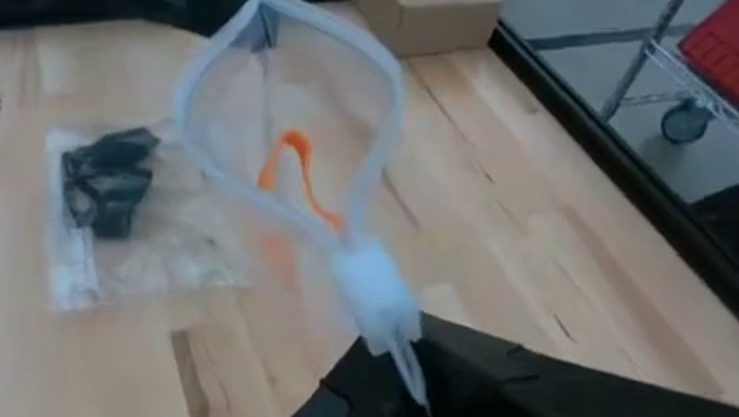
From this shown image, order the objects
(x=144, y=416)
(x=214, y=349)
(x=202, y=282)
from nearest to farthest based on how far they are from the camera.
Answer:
(x=144, y=416)
(x=214, y=349)
(x=202, y=282)

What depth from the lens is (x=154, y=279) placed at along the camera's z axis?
1.096 feet

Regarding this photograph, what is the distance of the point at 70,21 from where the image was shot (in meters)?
0.485

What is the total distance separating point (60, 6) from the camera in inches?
18.67

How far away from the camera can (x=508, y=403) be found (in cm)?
6.5

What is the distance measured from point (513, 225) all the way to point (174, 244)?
0.238 metres

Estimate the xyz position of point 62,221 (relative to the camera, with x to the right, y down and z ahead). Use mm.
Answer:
(-195, 8, 349)

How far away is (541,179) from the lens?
1.498ft

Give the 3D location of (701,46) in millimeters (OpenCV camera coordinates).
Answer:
(729, -355, 1292)

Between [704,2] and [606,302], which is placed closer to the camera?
[606,302]

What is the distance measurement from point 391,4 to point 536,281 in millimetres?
283

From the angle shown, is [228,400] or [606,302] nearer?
[228,400]

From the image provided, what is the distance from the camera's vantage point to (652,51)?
4.516 feet

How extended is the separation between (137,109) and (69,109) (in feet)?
0.161

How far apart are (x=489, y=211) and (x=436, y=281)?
0.081 m

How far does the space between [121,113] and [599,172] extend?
0.383m

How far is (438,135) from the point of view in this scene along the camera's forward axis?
471 mm

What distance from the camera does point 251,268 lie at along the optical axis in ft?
1.152

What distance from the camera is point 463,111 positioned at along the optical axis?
499mm

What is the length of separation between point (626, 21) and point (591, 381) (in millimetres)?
2531

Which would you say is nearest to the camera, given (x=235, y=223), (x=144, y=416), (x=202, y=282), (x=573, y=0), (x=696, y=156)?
(x=144, y=416)

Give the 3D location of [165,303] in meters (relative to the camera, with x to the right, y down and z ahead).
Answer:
(-0.119, 0.056, 0.324)

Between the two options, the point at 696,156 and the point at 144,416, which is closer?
the point at 144,416
